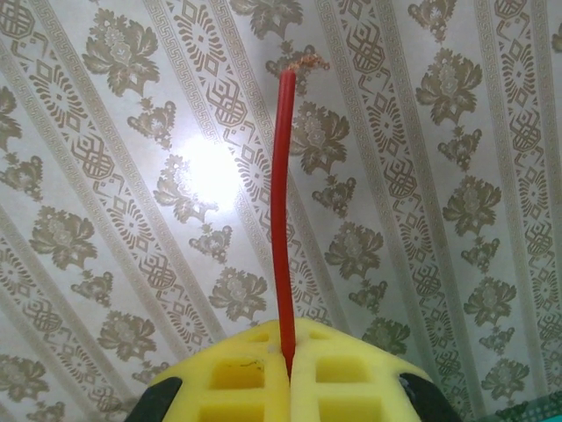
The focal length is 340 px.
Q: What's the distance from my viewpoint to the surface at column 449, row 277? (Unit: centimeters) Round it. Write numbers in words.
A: forty-one centimetres
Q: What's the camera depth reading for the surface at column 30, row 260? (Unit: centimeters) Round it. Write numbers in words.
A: thirty-six centimetres
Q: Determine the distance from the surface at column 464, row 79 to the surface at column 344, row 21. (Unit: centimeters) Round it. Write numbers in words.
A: thirteen centimetres
